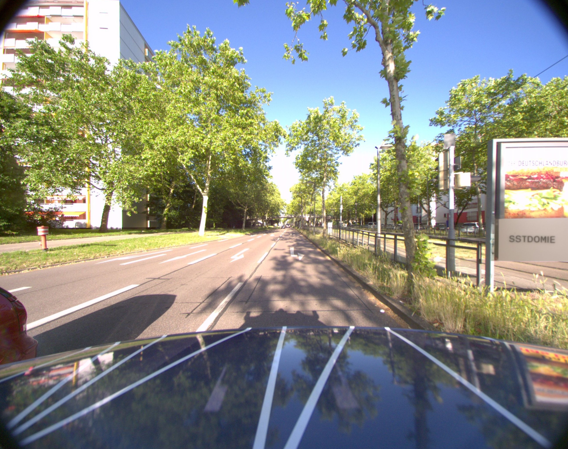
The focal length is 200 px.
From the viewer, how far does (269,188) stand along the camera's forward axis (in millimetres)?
38996

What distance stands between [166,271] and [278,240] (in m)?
13.4

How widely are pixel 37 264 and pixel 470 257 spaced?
1450 cm

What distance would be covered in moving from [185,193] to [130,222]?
1131 centimetres

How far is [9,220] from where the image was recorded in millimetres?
14182

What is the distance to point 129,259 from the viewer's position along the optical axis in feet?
34.9

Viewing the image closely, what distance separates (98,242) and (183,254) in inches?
294

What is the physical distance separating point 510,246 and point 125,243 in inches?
730

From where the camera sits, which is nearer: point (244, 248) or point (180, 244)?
point (244, 248)

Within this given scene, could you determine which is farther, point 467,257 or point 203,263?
point 203,263

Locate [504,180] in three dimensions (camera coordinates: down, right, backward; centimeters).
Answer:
(-69, 346, -314)

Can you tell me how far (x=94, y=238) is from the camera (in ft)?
56.0

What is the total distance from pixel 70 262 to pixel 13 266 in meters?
1.59

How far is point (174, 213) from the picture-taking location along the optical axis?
117ft

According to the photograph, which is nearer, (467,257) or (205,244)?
(467,257)

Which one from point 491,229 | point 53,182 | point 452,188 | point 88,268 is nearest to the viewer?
point 491,229

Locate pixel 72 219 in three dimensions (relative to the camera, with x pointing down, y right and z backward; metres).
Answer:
(-0.95, -37.70, -35.58)

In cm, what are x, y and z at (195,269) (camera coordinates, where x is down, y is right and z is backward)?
(181, -358, -804)

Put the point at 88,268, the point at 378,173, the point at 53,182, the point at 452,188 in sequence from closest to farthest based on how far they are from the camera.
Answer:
the point at 452,188 → the point at 378,173 → the point at 88,268 → the point at 53,182

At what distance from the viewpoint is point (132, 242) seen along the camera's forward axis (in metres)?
14.9

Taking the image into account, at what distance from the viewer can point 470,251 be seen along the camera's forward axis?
3.65 metres

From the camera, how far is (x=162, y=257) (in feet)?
37.0

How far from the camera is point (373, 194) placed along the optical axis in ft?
131
